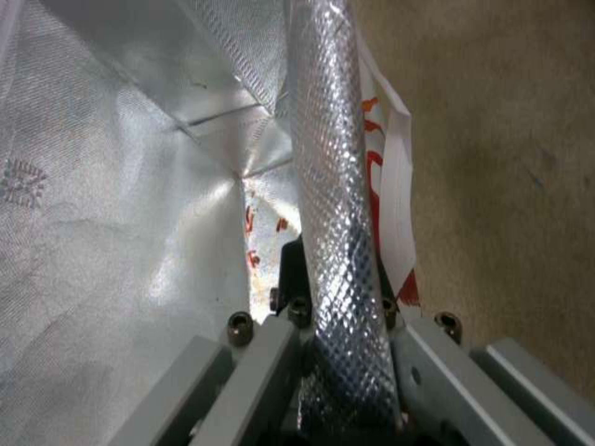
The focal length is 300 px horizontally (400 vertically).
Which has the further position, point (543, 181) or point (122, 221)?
point (543, 181)

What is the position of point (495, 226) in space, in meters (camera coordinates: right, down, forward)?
(0.396, 0.000, 0.607)

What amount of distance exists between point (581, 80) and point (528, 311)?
1.522ft

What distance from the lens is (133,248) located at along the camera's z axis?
24.5cm

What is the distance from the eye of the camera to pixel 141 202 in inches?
9.82

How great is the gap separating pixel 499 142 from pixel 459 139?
0.083 m

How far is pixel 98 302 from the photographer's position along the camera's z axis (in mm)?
218

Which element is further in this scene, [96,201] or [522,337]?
[522,337]

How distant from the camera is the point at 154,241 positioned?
0.848ft

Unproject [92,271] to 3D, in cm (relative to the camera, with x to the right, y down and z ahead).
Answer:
(-15.3, 2.4, 21.9)

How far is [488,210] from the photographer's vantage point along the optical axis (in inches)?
24.40

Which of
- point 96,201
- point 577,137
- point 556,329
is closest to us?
point 96,201

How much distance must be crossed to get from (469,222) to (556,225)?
161 millimetres

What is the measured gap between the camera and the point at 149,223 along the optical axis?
0.839 ft

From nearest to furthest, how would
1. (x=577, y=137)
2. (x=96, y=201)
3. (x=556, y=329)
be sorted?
(x=96, y=201) < (x=556, y=329) < (x=577, y=137)

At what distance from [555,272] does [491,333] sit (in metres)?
0.160

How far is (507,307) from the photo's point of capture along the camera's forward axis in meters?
0.546

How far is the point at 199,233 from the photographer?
0.939ft

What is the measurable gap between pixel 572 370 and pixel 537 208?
236 mm

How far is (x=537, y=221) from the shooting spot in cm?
59.9

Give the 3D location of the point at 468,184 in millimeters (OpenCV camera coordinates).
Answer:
(362, -67, 646)

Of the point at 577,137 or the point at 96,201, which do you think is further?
the point at 577,137

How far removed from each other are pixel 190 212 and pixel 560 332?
0.620 meters
